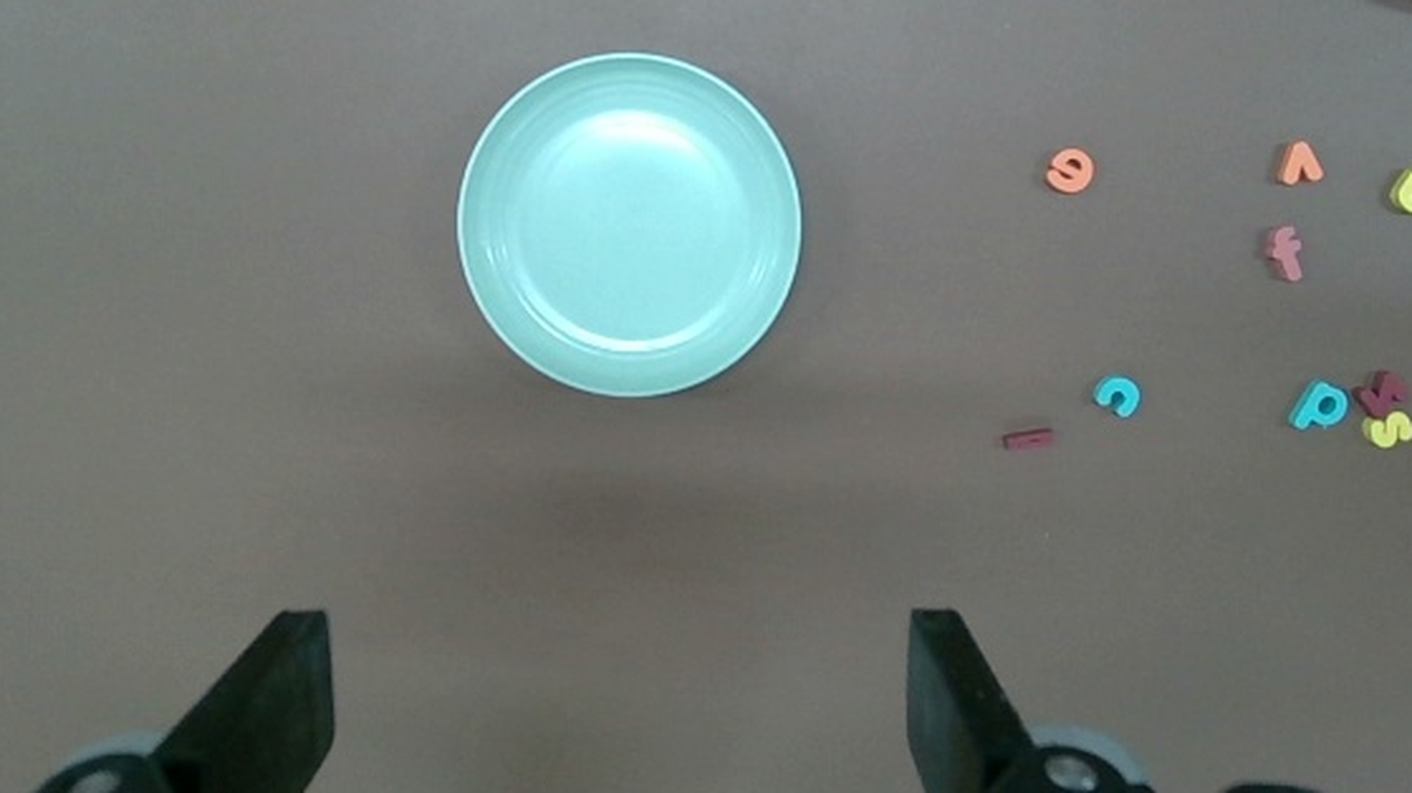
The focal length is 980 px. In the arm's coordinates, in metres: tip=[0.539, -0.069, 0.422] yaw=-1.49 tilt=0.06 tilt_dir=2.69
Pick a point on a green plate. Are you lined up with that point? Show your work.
Green plate: at (630, 205)
Going straight down, the gripper lands at: (688, 269)
Offset right in the picture ≈ -0.033 m
Offset up in the picture ≈ 0.038 m
Picture right, in the arm's axes = (cos(yaw), sin(yaw)) = (cos(-1.49), sin(-1.49)) = (0.081, -0.997)
Picture up, in the arm's axes = (-sin(yaw), cos(yaw)) = (0.997, 0.081)
Move = offset right × picture right + offset up × picture up = -0.033 × (0.081, -0.997) + 0.038 × (0.997, 0.081) = (0.035, 0.036) m
New position = tip + move = (0.539, -0.069) + (0.035, 0.036) = (0.574, -0.033) m
Length of the move = √(0.035² + 0.036²) = 0.050 m
Lined up (within 0.02 m)? 0.050 ≥ 0.02, so no
